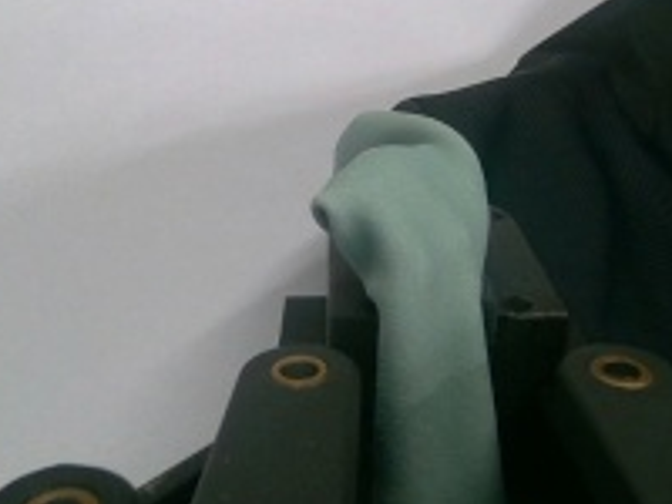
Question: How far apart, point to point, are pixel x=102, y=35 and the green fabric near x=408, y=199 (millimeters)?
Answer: 110 mm.

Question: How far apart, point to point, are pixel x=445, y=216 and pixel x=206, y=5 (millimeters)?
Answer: 118 mm.

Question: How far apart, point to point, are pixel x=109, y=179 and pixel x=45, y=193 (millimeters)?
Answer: 14 mm.

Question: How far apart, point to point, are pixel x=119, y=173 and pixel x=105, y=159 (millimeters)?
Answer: 4 mm.

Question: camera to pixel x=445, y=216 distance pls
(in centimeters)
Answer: 9.5 cm.

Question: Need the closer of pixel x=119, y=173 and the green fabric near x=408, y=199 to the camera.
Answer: The green fabric near x=408, y=199.

